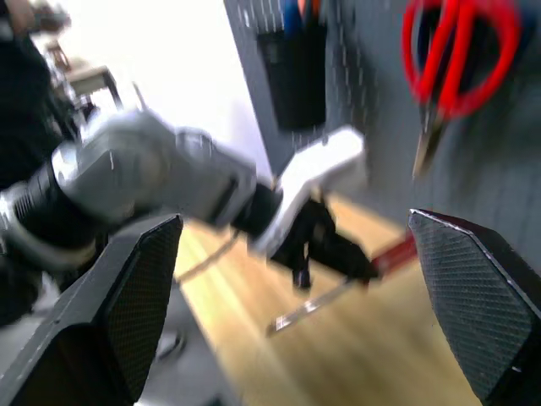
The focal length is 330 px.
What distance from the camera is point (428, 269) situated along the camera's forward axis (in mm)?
93

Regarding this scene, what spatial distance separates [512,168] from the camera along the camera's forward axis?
0.981ft

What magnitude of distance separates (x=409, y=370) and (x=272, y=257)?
0.17 meters

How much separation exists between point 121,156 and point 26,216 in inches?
3.38

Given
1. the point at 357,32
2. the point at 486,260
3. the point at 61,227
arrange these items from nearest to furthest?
1. the point at 486,260
2. the point at 61,227
3. the point at 357,32

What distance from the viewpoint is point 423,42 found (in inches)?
10.67

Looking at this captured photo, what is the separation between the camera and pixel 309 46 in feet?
1.16

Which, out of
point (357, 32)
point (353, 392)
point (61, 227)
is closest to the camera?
point (61, 227)

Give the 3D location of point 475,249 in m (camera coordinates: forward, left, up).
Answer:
(0.071, -0.045, -0.011)

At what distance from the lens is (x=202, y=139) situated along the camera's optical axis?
24.2cm

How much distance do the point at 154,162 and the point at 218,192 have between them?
0.05 meters

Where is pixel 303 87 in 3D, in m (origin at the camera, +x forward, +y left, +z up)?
(0.378, -0.043, 0.129)

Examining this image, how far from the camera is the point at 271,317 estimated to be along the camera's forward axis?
0.40 m

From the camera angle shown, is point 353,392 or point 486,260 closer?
point 486,260

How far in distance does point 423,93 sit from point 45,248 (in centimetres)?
31.8

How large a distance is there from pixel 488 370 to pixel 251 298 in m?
0.39

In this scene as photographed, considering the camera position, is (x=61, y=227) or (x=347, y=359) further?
(x=347, y=359)

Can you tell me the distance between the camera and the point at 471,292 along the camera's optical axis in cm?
7.3

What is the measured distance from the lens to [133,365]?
0.07 m

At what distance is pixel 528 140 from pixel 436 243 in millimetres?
264

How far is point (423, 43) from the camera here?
0.890ft

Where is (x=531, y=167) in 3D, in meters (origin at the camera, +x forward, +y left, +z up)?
(0.283, -0.229, 0.029)

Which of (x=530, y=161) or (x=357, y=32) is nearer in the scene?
(x=530, y=161)
